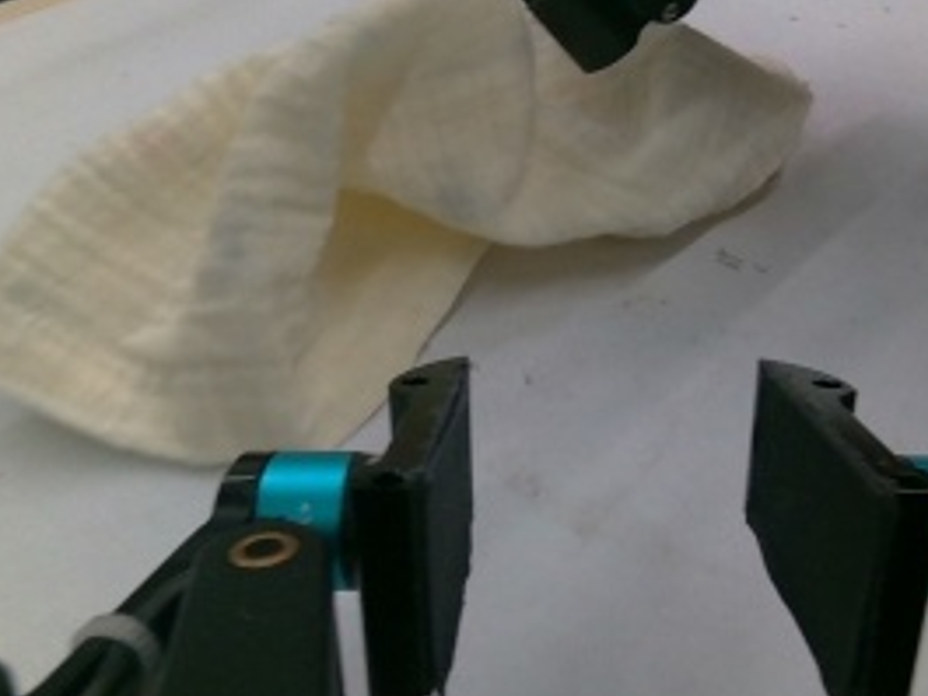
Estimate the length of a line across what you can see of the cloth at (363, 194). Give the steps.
True size ≈ 7.9 cm
Endpoints: (276, 49), (440, 322)
Size in pixels = √((440 - 276)² + (322 - 49)²) = 318 px
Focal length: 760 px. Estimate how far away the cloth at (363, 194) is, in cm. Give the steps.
Distance = focal length × true size / size in pixels = 760 × 7.9 / 318 = 18.9 cm
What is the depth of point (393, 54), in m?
0.191
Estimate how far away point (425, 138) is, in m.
0.205
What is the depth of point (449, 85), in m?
0.203
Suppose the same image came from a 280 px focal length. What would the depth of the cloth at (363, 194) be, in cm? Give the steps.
Distance = focal length × true size / size in pixels = 280 × 7.9 / 318 = 7.0 cm
